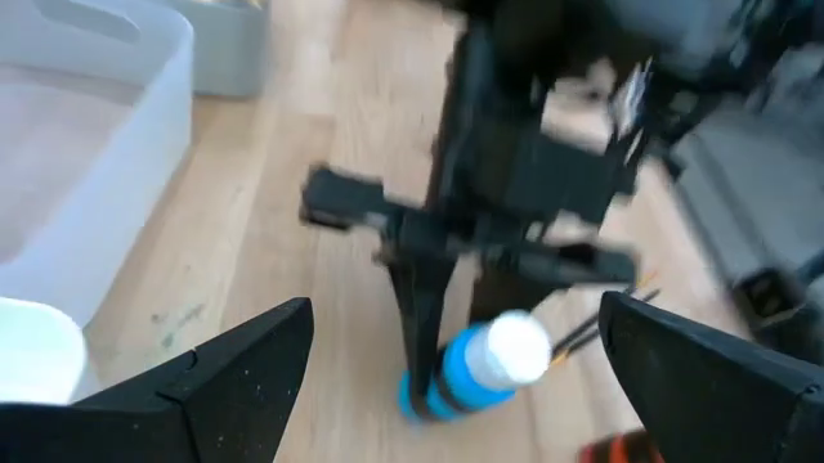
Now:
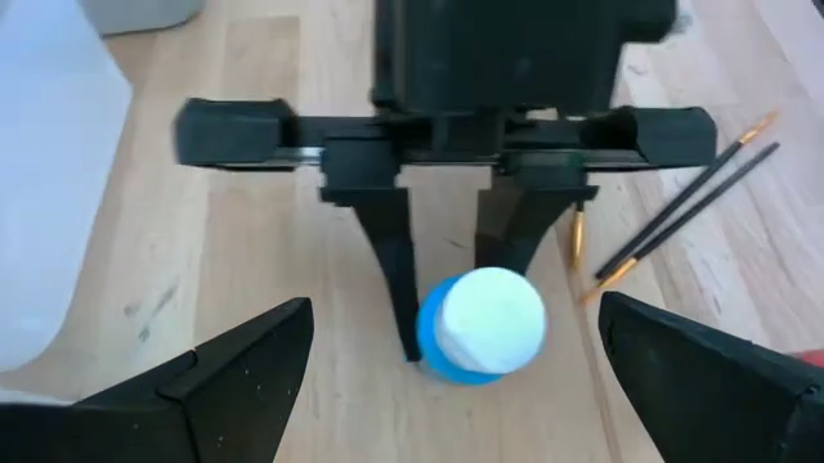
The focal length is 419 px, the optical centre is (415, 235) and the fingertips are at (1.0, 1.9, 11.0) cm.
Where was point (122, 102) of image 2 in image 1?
[184, 144]
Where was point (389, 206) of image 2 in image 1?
[439, 267]
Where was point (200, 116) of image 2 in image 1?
[328, 180]
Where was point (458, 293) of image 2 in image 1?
[496, 327]
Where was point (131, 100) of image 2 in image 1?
[190, 145]
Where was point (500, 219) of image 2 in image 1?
[496, 296]
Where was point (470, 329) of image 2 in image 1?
[504, 353]
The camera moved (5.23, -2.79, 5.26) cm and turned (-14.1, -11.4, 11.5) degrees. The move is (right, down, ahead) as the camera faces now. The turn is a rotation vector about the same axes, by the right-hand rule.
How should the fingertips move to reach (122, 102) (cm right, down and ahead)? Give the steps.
Same point in image 1: (184, 144)
Lens distortion: small
Without the rotation = (184, 144) rotated by (14.1, 11.4, -11.5) degrees = (248, 83)
Shift in x = 248 − 122 = 126 px
Pixels from centre = 248 − 415 = -167 px
Depth = (focal length × move right − pixels from centre × move ahead) / shift = (419 × 5.23 − (-167) × 5.26) / 126 = (2191.37 − (-878.42)) / 126 = 3069.79 / 126 = 24.4 cm
Right of the camera ≈ -17.3 cm
Down from the camera ≈ -7.9 cm
Offset = (right, down, depth) − fingertips = (-17.3, -7.9, 24.4) − (1.0, 1.9, 11.0) = (-18.3, -9.8, 13.4) cm
Is that point where the fingertips would close? no
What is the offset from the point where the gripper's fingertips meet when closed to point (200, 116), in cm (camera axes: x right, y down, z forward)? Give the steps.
Same point in image 1: (328, 180)
Lens distortion: small
Without the rotation = (328, 180) rotated by (14.1, 11.4, -11.5) degrees = (390, 84)
Shift in x = 390 − 200 = 190 px
Pixels from centre = 390 − 415 = -25 px
Depth = (focal length × move right − pixels from centre × move ahead) / shift = (419 × 5.23 − (-25) × 5.26) / 190 = (2191.37 − (-131.5)) / 190 = 2322.87 / 190 = 12.2 cm
Right of the camera = (x − centre x) × depth / focal length = (200 − 415) × 12.2 / 419 = -6.3 cm
Down from the camera = (y − centre y) × depth / focal length = (116 − 235) × 12.2 / 419 = -3.5 cm
Offset = (right, down, depth) − fingertips = (-6.3, -3.5, 12.2) − (1.0, 1.9, 11.0) = (-7.3, -5.4, 1.2) cm
Is that point where the fingertips would close? no
